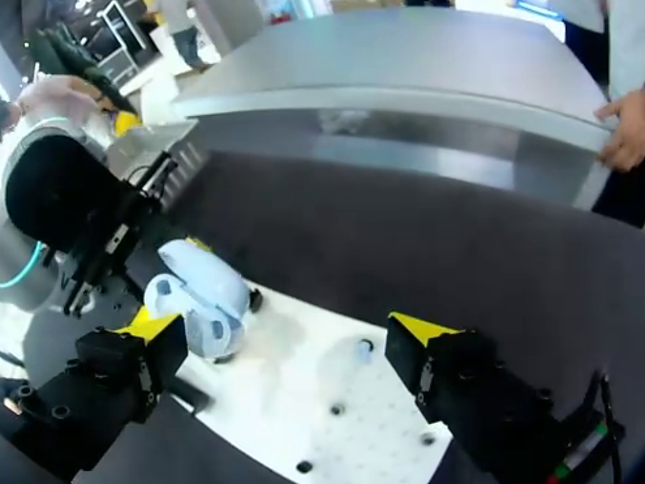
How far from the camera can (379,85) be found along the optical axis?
17.25 inches

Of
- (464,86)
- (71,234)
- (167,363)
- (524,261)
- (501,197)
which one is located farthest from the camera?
(464,86)

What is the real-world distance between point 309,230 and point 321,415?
194 millimetres

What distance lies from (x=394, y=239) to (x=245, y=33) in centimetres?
292.5

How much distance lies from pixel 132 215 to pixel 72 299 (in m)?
0.08

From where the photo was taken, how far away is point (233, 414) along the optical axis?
0.705ft

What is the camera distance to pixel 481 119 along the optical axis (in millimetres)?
381

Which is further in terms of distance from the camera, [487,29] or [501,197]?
[487,29]

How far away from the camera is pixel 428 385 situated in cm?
7.4

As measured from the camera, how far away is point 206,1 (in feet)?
5.35

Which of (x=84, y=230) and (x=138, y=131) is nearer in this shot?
(x=84, y=230)

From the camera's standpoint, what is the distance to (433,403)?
2.69 inches

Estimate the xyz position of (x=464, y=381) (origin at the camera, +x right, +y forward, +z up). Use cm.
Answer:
(3.9, 6.0, -3.8)

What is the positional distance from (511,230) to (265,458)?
0.32 meters

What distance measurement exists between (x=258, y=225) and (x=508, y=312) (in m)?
0.29

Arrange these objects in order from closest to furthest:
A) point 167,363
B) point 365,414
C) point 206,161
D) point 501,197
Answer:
point 167,363, point 365,414, point 501,197, point 206,161

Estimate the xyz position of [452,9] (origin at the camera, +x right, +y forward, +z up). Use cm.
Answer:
(49.5, 63.6, 80.4)

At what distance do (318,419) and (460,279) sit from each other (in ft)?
0.57

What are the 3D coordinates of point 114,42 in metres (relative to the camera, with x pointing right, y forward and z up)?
(-4.019, 3.133, 3.881)

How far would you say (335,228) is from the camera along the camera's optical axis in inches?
11.81

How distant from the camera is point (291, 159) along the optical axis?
1.252 ft

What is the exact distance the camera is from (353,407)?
0.20 metres

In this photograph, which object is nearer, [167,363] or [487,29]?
[167,363]
